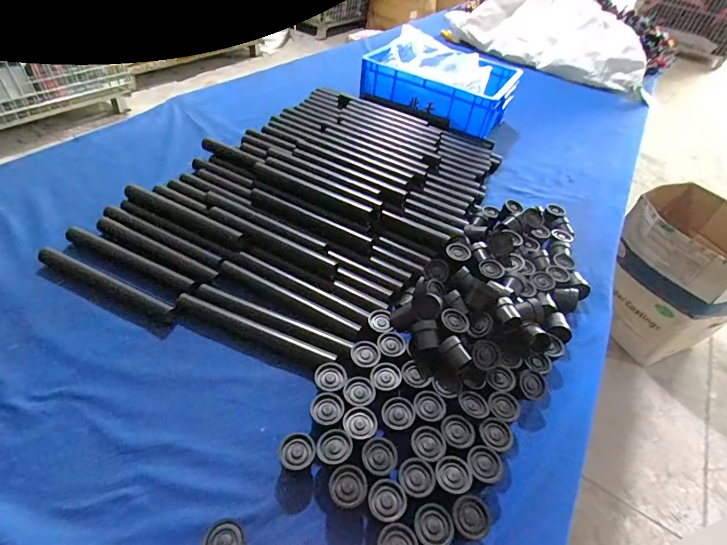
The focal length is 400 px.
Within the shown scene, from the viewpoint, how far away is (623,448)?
1.156 meters

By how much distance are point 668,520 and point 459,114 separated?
117.0 centimetres

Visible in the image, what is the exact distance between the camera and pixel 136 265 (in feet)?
1.775

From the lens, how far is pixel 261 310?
509mm

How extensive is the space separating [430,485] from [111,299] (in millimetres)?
443

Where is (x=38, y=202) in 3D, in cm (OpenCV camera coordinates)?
(-50.7, -10.9, 62.2)

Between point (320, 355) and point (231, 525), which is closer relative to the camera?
point (231, 525)

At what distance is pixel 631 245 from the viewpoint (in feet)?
4.029

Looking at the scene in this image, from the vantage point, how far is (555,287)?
0.577 metres

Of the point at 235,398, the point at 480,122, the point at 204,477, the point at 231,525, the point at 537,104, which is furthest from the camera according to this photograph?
the point at 537,104

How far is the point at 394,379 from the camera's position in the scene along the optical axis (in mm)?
455

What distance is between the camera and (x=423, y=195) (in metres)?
0.678

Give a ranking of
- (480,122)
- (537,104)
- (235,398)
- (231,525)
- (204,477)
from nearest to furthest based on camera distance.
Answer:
(231,525) → (204,477) → (235,398) → (480,122) → (537,104)

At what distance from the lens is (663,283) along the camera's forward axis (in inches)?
47.16

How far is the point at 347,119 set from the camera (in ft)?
2.681

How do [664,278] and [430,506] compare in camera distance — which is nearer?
[430,506]

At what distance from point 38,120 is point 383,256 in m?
2.007

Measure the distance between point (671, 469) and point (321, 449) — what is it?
4.097 ft

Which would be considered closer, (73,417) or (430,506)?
(430,506)

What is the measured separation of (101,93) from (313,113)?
1637mm

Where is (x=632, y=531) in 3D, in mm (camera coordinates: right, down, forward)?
(693, 666, 1027)

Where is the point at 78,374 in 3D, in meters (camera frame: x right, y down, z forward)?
(-0.323, 0.115, 0.451)

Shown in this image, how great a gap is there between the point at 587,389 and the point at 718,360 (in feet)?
4.359
